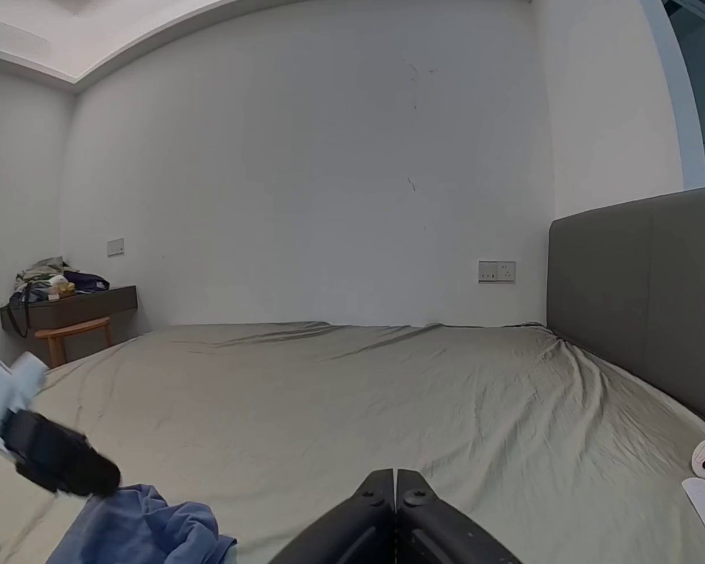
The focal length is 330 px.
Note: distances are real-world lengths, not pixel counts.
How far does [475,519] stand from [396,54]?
1.83 m

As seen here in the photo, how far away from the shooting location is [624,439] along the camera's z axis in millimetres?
391

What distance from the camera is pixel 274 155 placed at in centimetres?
155.4

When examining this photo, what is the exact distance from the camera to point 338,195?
1.51 meters

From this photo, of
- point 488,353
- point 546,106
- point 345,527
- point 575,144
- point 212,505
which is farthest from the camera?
point 546,106

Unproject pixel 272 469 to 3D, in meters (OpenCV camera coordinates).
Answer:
(-0.134, 0.282, 0.440)

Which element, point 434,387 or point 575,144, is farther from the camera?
point 575,144

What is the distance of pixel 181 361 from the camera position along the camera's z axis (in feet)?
3.37

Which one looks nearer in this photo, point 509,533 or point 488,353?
point 509,533

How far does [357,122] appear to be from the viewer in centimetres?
147.3

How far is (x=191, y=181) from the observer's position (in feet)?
5.40

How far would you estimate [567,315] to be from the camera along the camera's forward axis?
1.09 metres

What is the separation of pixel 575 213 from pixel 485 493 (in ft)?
4.04

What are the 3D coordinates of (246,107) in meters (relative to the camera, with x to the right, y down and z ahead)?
(-0.587, -0.942, 1.565)

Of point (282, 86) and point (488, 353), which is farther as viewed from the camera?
point (282, 86)

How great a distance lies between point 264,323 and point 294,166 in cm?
78.2

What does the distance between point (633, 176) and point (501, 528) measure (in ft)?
3.41

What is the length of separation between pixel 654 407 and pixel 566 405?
0.739 ft

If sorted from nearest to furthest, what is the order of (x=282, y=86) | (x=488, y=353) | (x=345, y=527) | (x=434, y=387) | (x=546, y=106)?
(x=345, y=527)
(x=434, y=387)
(x=488, y=353)
(x=546, y=106)
(x=282, y=86)

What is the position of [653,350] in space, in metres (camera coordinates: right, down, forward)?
(0.746, 0.143, 0.563)

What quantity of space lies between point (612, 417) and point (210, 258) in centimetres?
178.4

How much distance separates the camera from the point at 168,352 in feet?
3.76

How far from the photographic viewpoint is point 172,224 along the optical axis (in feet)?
5.53
